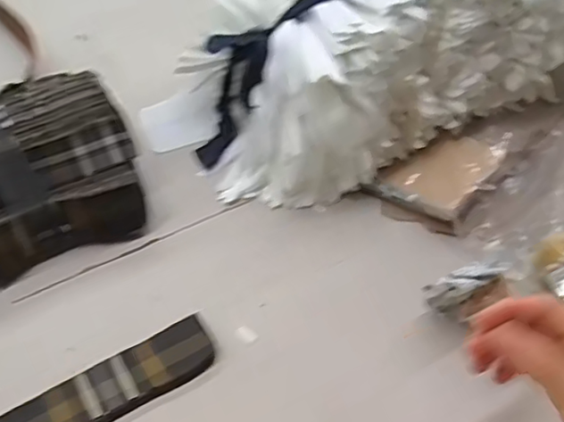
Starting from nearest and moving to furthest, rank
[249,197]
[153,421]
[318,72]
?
1. [153,421]
2. [318,72]
3. [249,197]

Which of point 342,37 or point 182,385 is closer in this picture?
point 182,385

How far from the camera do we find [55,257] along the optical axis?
53.6 centimetres

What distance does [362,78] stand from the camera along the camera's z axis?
1.670ft

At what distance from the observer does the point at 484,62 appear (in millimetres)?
557

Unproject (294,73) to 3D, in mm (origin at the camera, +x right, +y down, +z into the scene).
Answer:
(11, -119, 530)

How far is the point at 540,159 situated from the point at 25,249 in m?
0.488

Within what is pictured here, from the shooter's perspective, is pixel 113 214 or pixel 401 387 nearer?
pixel 401 387

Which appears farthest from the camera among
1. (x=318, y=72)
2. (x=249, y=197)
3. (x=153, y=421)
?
(x=249, y=197)

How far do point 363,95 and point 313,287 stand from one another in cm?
16.9

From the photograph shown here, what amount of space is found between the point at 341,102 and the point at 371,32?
0.062 meters

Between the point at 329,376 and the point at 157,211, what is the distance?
9.21 inches

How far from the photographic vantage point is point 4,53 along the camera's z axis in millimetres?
728

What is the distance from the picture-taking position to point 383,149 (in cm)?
55.1

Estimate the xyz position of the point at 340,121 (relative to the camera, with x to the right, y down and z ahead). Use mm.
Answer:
(51, -78, 527)

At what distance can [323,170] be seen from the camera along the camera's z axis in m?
0.555

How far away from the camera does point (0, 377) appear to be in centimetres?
45.4

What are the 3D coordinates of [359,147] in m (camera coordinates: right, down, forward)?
(0.069, -0.056, 0.534)

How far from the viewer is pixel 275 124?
0.551 m

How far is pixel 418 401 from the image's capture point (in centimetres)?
42.7

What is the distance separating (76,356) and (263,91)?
0.919ft

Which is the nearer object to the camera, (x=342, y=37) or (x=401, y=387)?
(x=401, y=387)

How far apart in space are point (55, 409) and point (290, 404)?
16.9 centimetres
